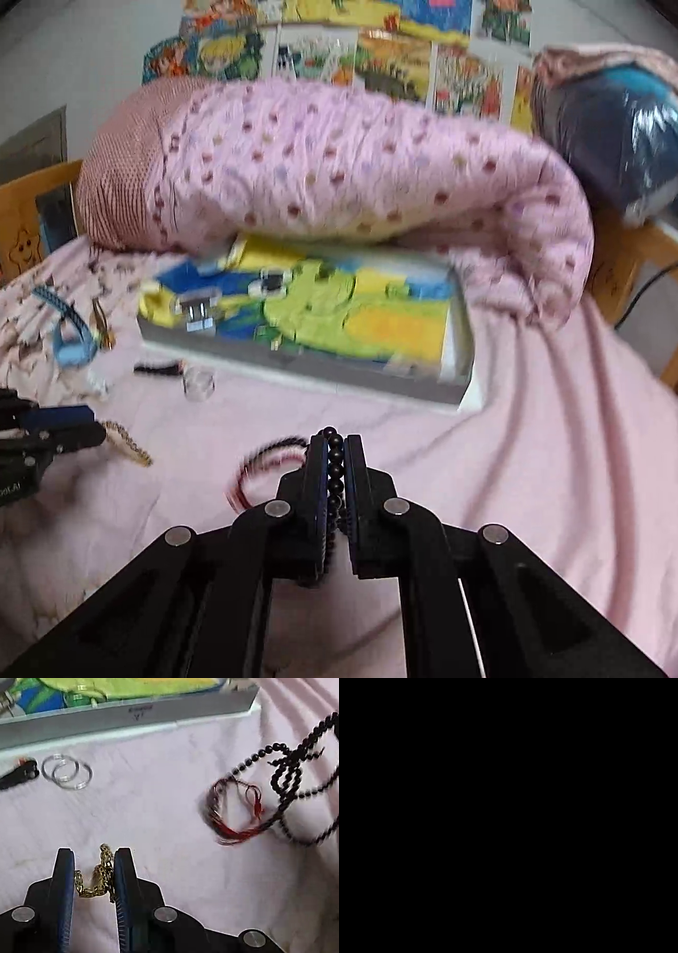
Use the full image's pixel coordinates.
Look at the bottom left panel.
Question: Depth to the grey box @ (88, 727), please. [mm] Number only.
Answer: 232

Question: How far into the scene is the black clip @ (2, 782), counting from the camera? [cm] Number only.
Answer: 18.6

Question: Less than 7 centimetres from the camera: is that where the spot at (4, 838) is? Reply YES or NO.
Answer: NO.

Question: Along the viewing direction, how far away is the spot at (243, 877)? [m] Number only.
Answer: 0.196

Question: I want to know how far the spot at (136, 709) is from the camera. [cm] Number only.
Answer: 24.2

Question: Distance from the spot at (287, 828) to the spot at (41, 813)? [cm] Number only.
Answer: 19.1

